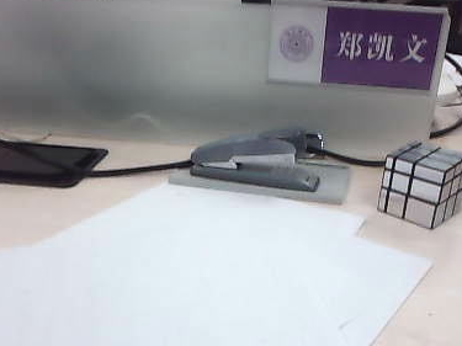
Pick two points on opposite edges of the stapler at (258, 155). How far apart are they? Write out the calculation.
Physical size ≈ 11.1 cm
Edge pixels: (194, 151), (298, 159)
Size in the image = √((298 - 194)² + (159 - 151)²) = 104 px
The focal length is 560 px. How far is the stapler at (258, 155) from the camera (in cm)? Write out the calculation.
Depth = focal length · physical size / size in the image = 560 · 11.1 / 104 = 59.8 cm
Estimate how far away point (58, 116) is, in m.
0.699
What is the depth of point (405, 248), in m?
0.478
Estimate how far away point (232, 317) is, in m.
0.383
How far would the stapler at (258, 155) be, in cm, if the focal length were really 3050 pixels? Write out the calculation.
Depth = focal length · physical size / size in the image = 3050 · 11.1 / 104 = 325.5 cm
